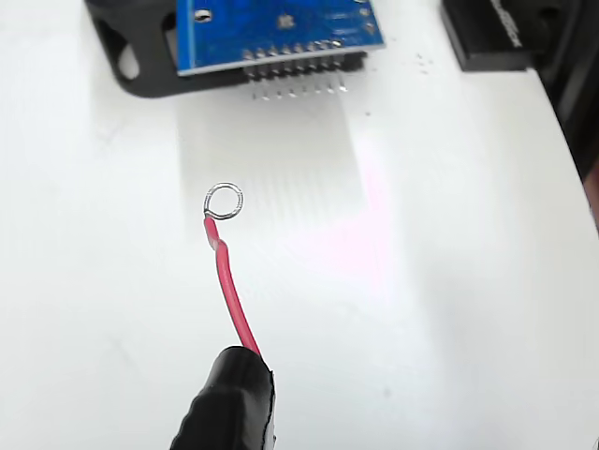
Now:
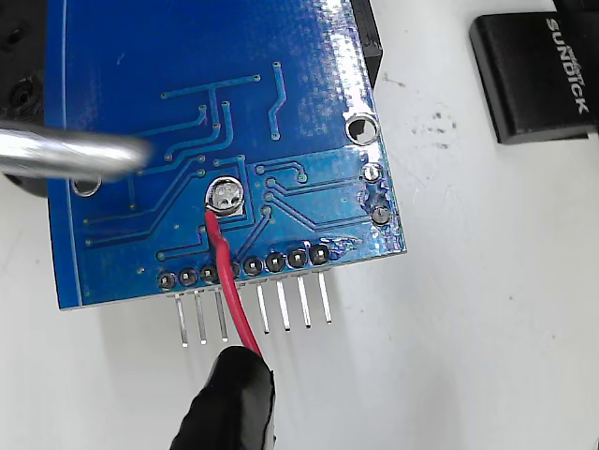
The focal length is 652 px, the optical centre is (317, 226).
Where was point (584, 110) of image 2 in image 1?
[518, 45]
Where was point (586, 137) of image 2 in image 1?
[524, 70]
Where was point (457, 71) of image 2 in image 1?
[432, 33]
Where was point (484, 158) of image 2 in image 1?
[451, 79]
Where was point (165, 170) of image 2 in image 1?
[250, 11]
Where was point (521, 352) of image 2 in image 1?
[488, 194]
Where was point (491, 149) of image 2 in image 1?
[457, 74]
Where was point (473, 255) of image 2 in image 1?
[446, 132]
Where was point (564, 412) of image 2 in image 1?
[528, 240]
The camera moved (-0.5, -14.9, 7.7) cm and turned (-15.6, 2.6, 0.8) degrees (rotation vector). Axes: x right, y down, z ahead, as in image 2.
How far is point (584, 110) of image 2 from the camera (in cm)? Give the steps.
Match in image 1: (518, 45)
Lens distortion: too large to triangulate
Depth ≈ 22.9 cm
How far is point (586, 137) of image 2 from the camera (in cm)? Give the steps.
Match in image 1: (524, 70)
Lens distortion: too large to triangulate
Depth ≈ 24.2 cm
